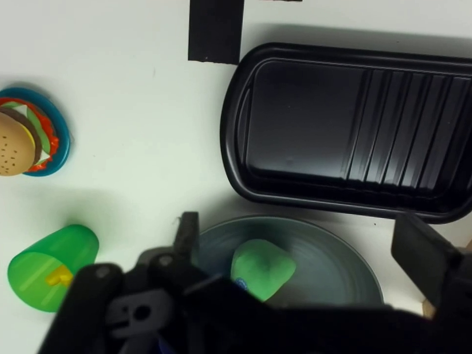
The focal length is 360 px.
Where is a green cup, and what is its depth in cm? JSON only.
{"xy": [51, 270], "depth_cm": 41.9}
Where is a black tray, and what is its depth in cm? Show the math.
Pixel: (302, 118)
Edges: (362, 214), (375, 51)
Apparent size = √((375 − 362)² + (214 − 51)²) = 164 px
Real size ≈ 15.3 cm
Depth = focal length × real size ÷ apparent size = 360 × 15.3 ÷ 164 = 33.6 cm
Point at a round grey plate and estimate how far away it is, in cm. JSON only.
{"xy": [332, 268], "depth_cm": 41.0}
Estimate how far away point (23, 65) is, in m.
0.372
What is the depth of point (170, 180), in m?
0.405
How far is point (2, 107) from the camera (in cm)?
35.5
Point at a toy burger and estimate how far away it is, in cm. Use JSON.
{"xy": [7, 137], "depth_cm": 33.9}
